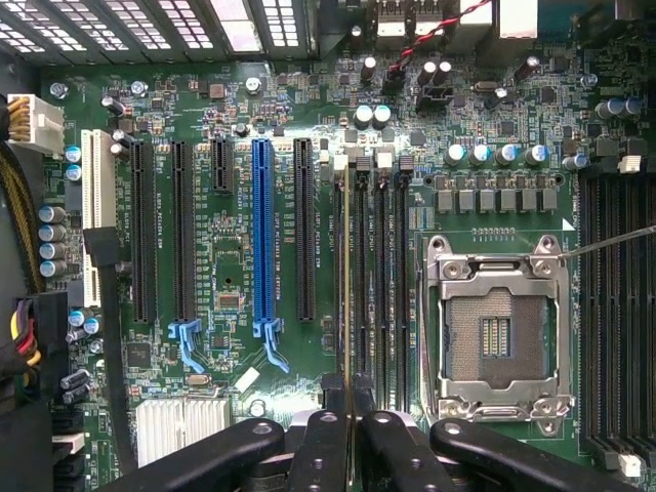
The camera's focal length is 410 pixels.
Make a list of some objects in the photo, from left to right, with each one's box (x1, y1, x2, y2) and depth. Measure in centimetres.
- white power connector: [7, 94, 65, 157], 19.0 cm
- green computer motherboard: [42, 42, 653, 490], 19.8 cm
- white expansion slot: [81, 129, 116, 308], 19.4 cm
- black flat cable: [83, 227, 137, 475], 18.8 cm
- black memory slot: [130, 141, 157, 323], 20.4 cm
- silver heatsink: [136, 399, 230, 466], 19.8 cm
- black expansion slot: [172, 141, 196, 322], 20.1 cm
- black expansion slot: [211, 137, 234, 195], 19.9 cm
- blue expansion slot: [251, 138, 289, 373], 19.3 cm
- black expansion slot: [293, 138, 316, 321], 19.9 cm
- black memory slot: [332, 177, 344, 373], 20.5 cm
- black memory slot: [353, 172, 371, 374], 20.4 cm
- black memory slot: [373, 177, 391, 408], 20.4 cm
- black memory slot: [394, 173, 410, 412], 20.4 cm
- silver CPU socket: [421, 236, 574, 437], 20.3 cm
- black expansion slot: [580, 172, 656, 470], 20.4 cm
- black memory slot: [600, 180, 622, 452], 20.2 cm
- black memory slot: [617, 177, 645, 446], 20.3 cm

